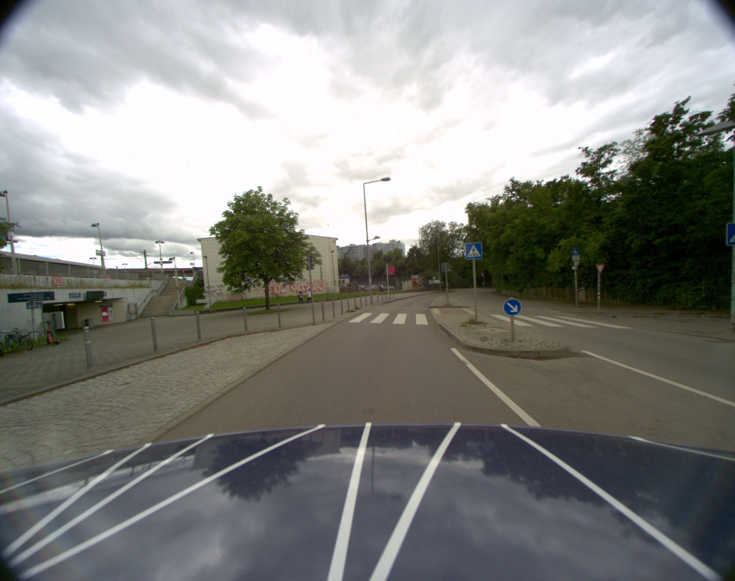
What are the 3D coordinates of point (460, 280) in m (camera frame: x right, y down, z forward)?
(22.77, -2.48, 64.53)

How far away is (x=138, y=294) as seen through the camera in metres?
30.4

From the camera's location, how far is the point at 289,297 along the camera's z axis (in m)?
37.1

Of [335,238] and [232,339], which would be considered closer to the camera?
[232,339]

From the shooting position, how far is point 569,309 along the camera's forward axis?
16801 mm

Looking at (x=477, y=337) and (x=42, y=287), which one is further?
(x=42, y=287)

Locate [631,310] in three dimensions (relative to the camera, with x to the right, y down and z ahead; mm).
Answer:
(14326, 1070, 14250)

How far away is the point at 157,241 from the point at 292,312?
102 ft

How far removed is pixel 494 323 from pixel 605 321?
4.94 meters

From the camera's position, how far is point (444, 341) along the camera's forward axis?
332 inches

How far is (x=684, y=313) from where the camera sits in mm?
11890

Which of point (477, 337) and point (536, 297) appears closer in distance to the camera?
point (477, 337)

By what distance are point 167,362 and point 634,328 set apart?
15.3 m

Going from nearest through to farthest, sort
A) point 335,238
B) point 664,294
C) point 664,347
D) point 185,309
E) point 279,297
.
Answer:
point 664,347, point 664,294, point 185,309, point 279,297, point 335,238

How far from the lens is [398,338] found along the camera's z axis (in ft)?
29.7

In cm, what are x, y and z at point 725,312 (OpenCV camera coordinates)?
(1523, 93, 1112)

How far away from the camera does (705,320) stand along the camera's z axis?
10.2 meters

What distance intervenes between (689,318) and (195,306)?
43.5m

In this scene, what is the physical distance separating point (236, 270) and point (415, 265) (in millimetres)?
54404

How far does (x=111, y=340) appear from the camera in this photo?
46.4 ft

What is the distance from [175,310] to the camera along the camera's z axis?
3015cm

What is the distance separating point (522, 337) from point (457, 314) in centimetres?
774

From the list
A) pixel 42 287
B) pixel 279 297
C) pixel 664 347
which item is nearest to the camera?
pixel 664 347
